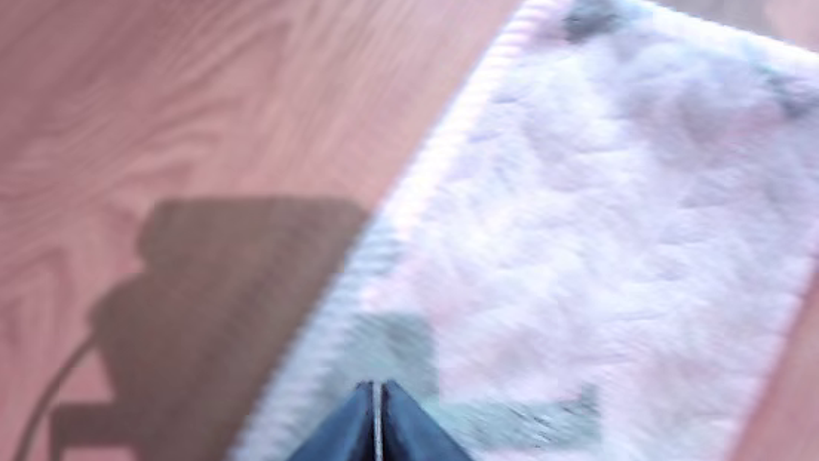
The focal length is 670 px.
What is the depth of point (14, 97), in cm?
28.3
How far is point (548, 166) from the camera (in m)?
0.26
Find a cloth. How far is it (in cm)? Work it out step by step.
Position in the image: (586, 264)
Endpoints: (373, 223), (758, 398)
Apparent size = √((758 - 373)² + (398 - 223)²) = 423 px
True size ≈ 15.1 cm
Distance = focal length · true size / apparent size = 670 · 15.1 / 423 = 23.9 cm
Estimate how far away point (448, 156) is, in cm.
26.2
